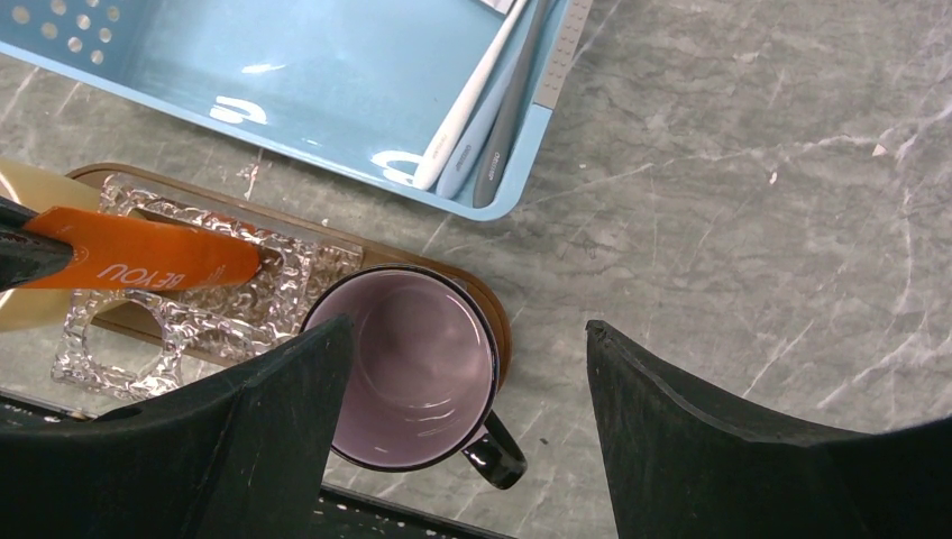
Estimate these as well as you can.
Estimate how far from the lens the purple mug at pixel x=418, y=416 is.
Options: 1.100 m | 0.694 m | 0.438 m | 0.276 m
0.276 m
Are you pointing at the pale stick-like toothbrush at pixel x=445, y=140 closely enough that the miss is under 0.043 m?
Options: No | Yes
No
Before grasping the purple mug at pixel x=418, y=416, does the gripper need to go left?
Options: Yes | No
Yes
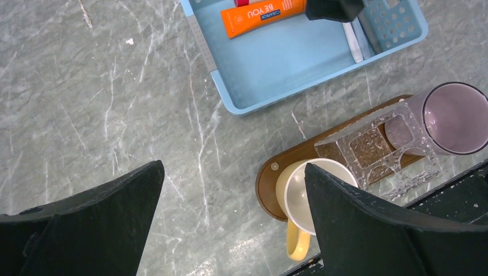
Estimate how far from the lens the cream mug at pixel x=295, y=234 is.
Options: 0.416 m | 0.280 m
0.280 m
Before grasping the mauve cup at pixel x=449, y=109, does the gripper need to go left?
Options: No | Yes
No
